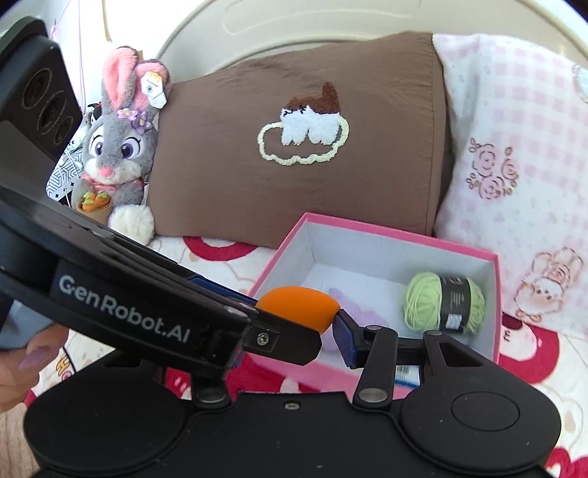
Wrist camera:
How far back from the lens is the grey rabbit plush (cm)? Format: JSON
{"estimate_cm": 49}
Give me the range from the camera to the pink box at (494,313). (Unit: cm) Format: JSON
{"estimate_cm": 24}
